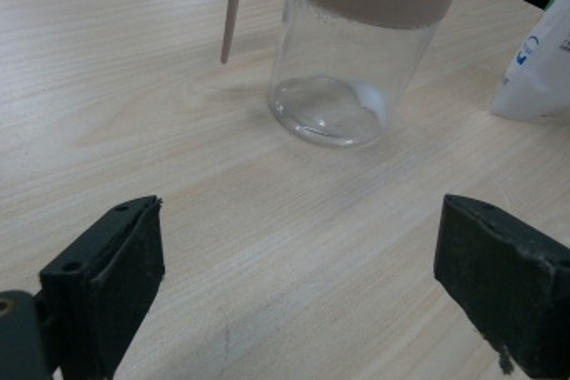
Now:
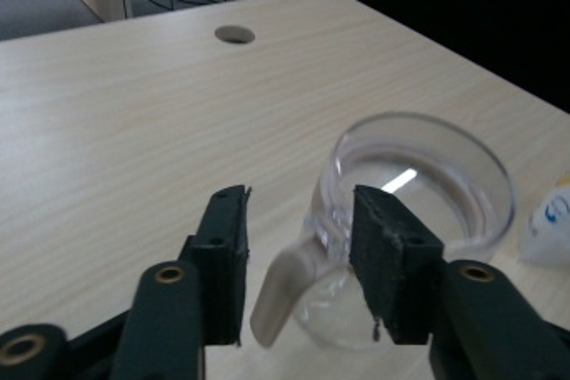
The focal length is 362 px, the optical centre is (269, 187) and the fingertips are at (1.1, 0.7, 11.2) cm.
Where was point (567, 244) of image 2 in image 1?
[536, 84]
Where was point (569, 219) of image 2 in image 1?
[537, 53]
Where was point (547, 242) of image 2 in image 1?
[516, 86]
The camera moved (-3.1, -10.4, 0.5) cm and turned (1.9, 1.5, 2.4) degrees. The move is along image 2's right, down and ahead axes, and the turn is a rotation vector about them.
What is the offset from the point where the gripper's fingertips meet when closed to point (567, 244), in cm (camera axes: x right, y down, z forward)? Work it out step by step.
In image 1: (536, 84)
Lens distortion: small
With the camera's turn undone = (536, 84) rotated by (-1.9, -1.5, -2.4) degrees = (515, 88)
Shift in y = 88 - 244 = -156 px
Pixels from centre = 88 - 187 = -99 px
Depth = (focal length * move down - pixels from centre * move ahead) / shift = (362 * (-10.4) - (-99) * 0.5) / (-156) = (-3764.8 - (-49.5)) / (-156) = -3715.3 / (-156) = 23.8 cm
Right of the camera ≈ 19.8 cm
Down from the camera ≈ 3.8 cm
Offset = (right, down, depth) - fingertips = (19.8, 3.8, 23.8) - (1.1, 0.7, 11.2) = (18.7, 3.1, 12.6) cm
Between the fingers? no
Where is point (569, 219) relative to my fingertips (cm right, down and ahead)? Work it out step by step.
In image 1: (537, 53)
Lens distortion: small
With the camera's turn undone = (537, 53) rotated by (-1.9, -1.5, -2.4) degrees = (514, 58)
Shift in y = 58 - 219 = -161 px
Pixels from centre = 58 - 187 = -129 px
Depth = (focal length * move down - pixels from centre * move ahead) / shift = (362 * (-10.4) - (-129) * 0.5) / (-161) = (-3764.8 - (-64.5)) / (-161) = -3700.3 / (-161) = 23.0 cm
Right of the camera = (x - centre x) * depth / focal length = (569 - 269) * 23.0 / 362 = 19.1 cm
Down from the camera = (y - centre y) * depth / focal length = (219 - 187) * 23.0 / 362 = 2.0 cm
Offset = (right, down, depth) - fingertips = (19.1, 2.0, 23.0) - (1.1, 0.7, 11.2) = (18.0, 1.3, 11.8) cm
Between the fingers? no
